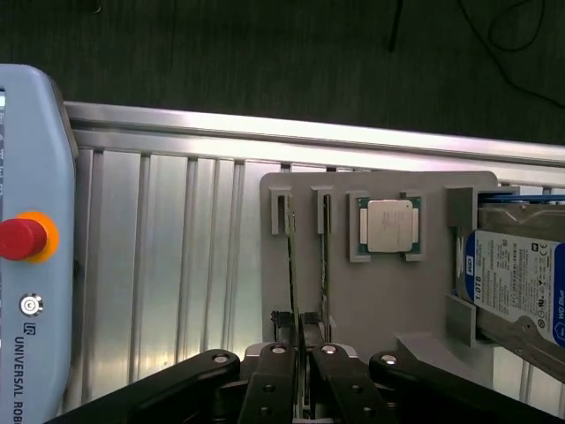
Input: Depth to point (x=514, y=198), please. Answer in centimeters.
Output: 23.9 cm
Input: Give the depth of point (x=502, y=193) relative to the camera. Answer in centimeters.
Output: 26.2 cm
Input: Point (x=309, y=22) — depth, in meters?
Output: 1.130 m
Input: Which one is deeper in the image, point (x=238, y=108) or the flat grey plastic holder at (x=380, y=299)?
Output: Point (x=238, y=108)
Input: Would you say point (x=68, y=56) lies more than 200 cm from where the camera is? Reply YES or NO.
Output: NO
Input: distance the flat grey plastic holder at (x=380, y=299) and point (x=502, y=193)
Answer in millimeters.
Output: 127 mm
